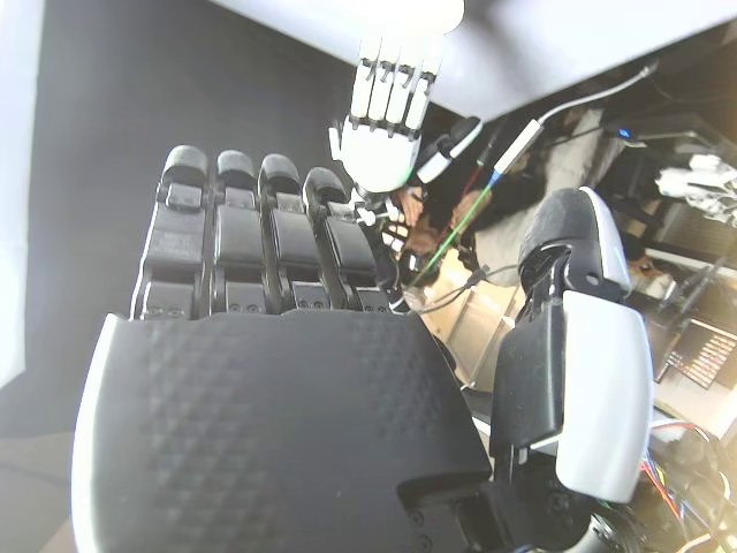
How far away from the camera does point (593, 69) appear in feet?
1.213
